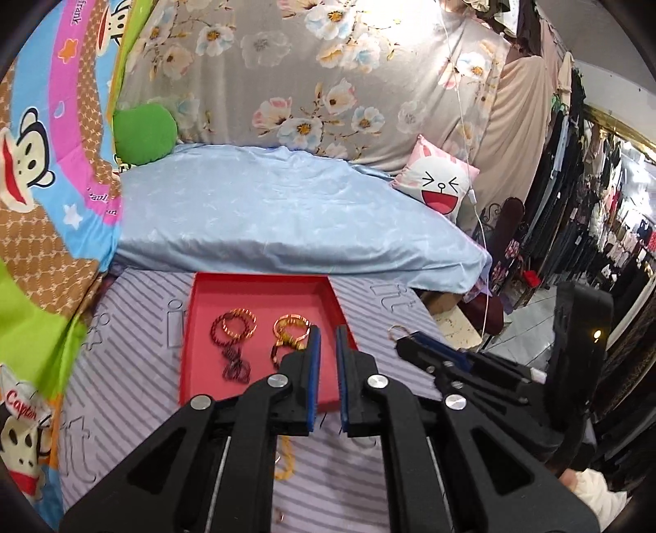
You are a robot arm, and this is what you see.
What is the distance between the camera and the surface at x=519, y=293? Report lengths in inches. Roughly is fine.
87 inches

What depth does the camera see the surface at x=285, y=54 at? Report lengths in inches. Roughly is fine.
32 inches

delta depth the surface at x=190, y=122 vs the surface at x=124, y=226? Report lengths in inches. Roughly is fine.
19 inches

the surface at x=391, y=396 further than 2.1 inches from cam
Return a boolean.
true

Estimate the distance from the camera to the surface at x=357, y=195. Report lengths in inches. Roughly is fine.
38 inches

